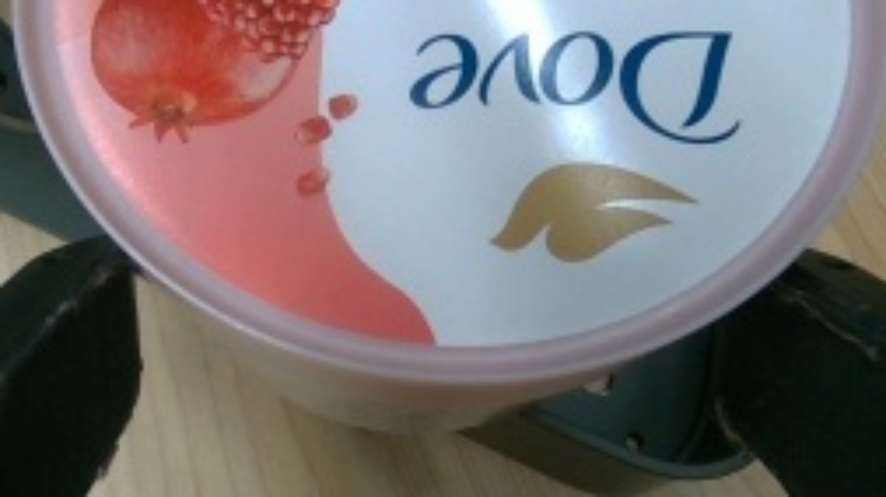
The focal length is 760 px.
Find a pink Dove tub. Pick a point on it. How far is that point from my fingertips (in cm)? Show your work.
Where the fingertips would meet: at (412, 285), depth ≈ 11.2 cm
Pink Dove tub: at (460, 68), depth ≈ 6.8 cm
Forward = object depth − fingertip depth = 6.8 − 11.2 = -4.4 cm
Right of the fingertips ≈ 0.1 cm
Down from the fingertips ≈ -2.2 cm
Distance = √(forward² + right² + down²) = √((-4.4)² + 0.1² + (-2.2)²) = 4.9 cm
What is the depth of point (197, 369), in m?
0.195
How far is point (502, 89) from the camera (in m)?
0.068
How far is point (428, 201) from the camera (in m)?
0.065
